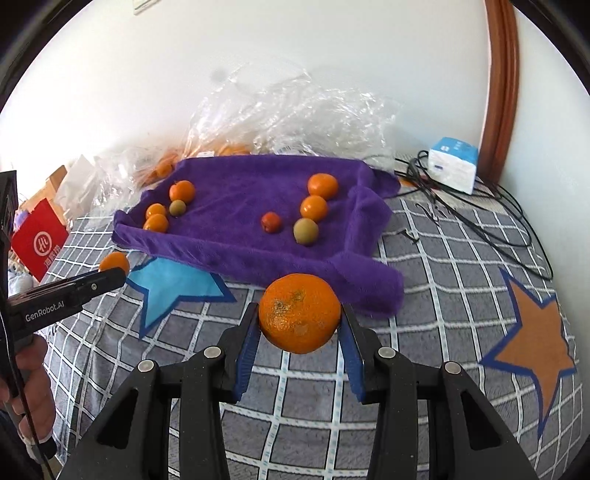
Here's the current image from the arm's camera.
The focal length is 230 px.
Question: If the camera were level and pointing due south, would the tissue pack be toward the east or west?
Answer: west

Question: To blur out the tissue pack for privacy, which half of the image can stay sharp, left or right?
Answer: left

Question: Trimming the image from the top edge downward, which of the tissue pack or the larger orange at pixel (x=299, y=314) stays visible longer?
Answer: the larger orange

Question: When rendering a z-buffer whose values increase with distance from the camera, which has the smaller value, the larger orange at pixel (x=299, y=314) or the tissue pack?
Answer: the larger orange

